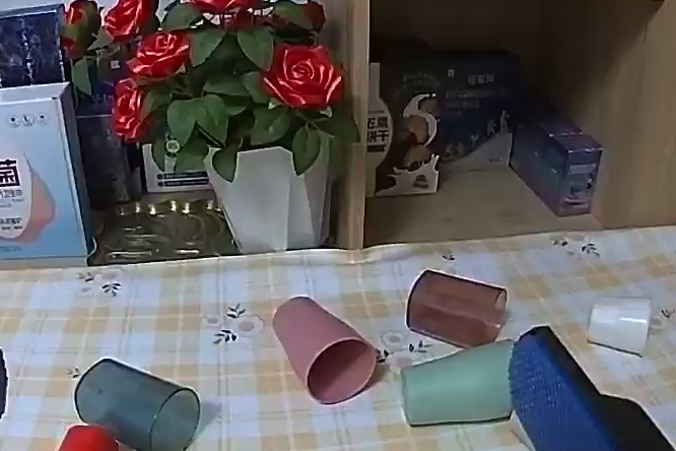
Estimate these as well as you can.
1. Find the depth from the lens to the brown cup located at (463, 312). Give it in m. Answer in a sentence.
The camera is separated from the brown cup located at (463, 312) by 0.596 m.
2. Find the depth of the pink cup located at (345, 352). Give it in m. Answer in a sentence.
The camera is separated from the pink cup located at (345, 352) by 0.593 m.
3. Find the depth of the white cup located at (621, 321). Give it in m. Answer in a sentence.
The camera is separated from the white cup located at (621, 321) by 0.561 m.
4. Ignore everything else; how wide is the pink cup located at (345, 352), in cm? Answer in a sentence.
Measured across, the pink cup located at (345, 352) comes to 6.4 cm.
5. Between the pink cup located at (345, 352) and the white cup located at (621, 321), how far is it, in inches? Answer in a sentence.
From the white cup located at (621, 321) to the pink cup located at (345, 352) it is 11.8 in.
